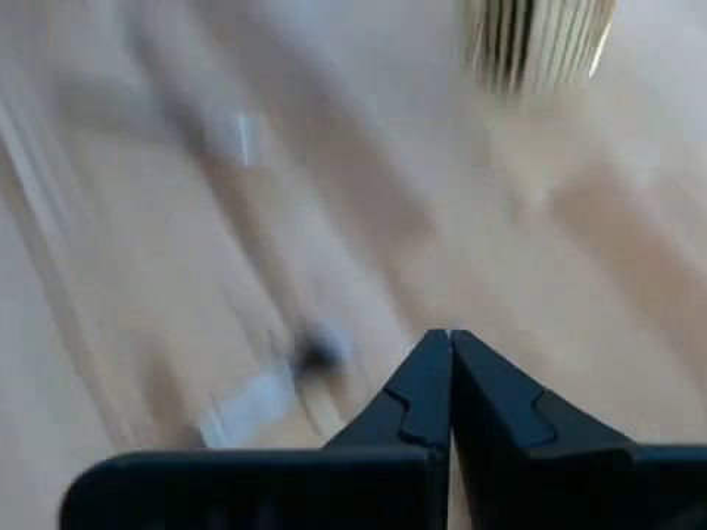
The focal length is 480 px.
Estimate the camera's range to the surface at (610, 167). Use centimeters. Tell me briefly. The camera sees the surface at (610, 167) at a depth of 20.8 centimetres.
How far into the scene is the surface at (449, 52), counting from the camera? Use centimeters. Tell me briefly. The z-distance from the camera to the surface at (449, 52) is 24.6 centimetres.
Tell me how far it is between the surface at (312, 255) and the surface at (142, 164). Use centimeters. Tell me briefly. Between the surface at (312, 255) and the surface at (142, 164), the distance is 11.2 centimetres.
Please report the distance between the lens and the surface at (638, 361). Use centimeters. Tell me briefly. The distance between the lens and the surface at (638, 361) is 18.2 centimetres.
